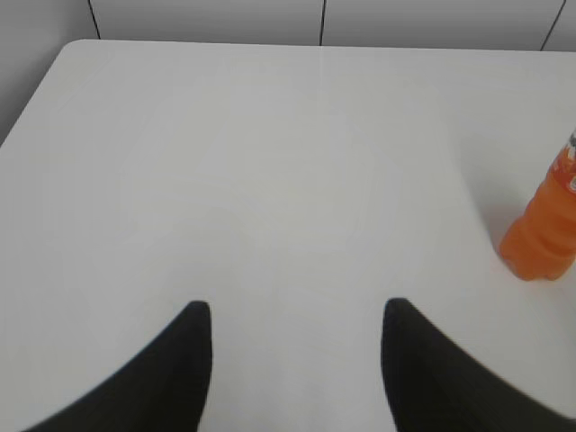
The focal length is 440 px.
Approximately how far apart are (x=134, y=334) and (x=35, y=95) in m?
0.38

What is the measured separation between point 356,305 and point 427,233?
0.388 feet

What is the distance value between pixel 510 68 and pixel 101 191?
1.976 feet

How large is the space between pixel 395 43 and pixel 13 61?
599mm

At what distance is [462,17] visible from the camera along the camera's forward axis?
75.7 centimetres

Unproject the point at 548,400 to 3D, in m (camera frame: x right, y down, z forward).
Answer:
(0.204, 0.156, 0.348)

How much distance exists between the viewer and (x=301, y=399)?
338mm

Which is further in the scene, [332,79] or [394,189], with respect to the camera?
[332,79]

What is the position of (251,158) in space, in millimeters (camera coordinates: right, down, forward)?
(-43, -50, 517)

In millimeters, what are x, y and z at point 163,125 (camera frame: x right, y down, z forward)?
(-155, -94, 550)

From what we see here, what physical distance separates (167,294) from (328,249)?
156 mm

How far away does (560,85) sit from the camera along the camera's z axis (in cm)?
65.0

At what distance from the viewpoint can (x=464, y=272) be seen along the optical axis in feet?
1.39

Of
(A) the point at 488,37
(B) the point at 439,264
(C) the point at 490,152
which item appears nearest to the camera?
(B) the point at 439,264

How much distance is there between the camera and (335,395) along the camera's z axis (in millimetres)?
342

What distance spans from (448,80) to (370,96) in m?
0.13

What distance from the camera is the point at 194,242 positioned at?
43.3 cm

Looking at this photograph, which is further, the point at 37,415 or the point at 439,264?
the point at 439,264

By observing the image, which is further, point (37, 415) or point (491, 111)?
point (491, 111)

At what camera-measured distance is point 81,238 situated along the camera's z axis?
0.43m

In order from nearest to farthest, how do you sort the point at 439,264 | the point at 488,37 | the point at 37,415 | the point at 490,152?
the point at 37,415, the point at 439,264, the point at 490,152, the point at 488,37

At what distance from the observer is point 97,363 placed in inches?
13.88

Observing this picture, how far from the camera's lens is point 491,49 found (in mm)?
794
